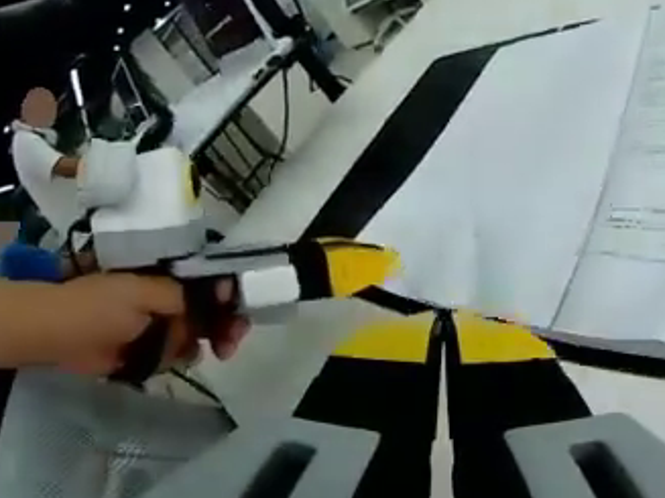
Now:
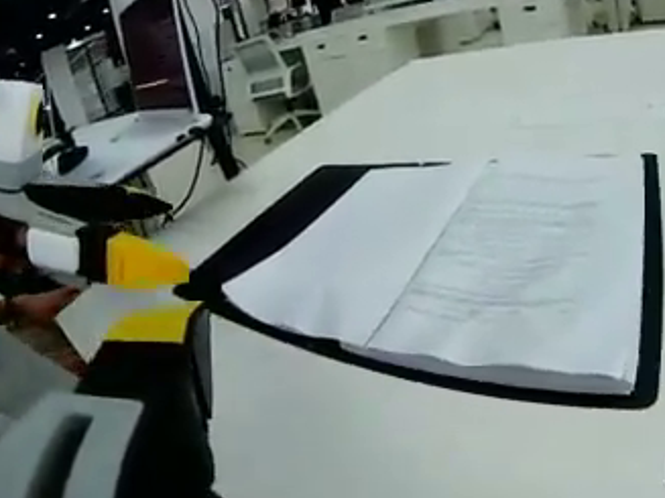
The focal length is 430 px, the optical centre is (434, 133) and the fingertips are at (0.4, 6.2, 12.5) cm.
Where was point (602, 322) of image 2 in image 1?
out of view
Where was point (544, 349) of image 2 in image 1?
out of view
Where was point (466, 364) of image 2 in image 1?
out of view
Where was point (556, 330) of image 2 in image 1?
out of view
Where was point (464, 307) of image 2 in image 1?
out of view
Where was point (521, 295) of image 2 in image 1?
out of view
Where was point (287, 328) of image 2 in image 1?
[433, 303]
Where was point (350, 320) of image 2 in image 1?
[523, 282]
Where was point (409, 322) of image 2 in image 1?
[612, 277]
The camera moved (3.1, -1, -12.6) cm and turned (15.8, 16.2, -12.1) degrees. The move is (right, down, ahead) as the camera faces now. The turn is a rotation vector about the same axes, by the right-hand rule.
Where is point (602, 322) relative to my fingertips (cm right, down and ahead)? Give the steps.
In image 1: out of view, so can't triangulate
Depth ≈ 24.5 cm
Right of the camera ≈ 11.0 cm
Down from the camera ≈ 12.3 cm
From the fingertips = (right, down, depth) − fingertips = (11.0, 12.3, 24.5) − (0.4, 6.2, 12.5) = (10.6, 6.1, 12.0) cm
Would closing now pinch that exact spot? no
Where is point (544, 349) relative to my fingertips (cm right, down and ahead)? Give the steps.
In image 1: out of view, so can't triangulate
Depth ≈ 23.8 cm
Right of the camera ≈ 6.9 cm
Down from the camera ≈ 13.4 cm
From the fingertips = (right, down, depth) − fingertips = (6.9, 13.4, 23.8) − (0.4, 6.2, 12.5) = (6.5, 7.2, 11.3) cm
Would closing now pinch that exact spot? no
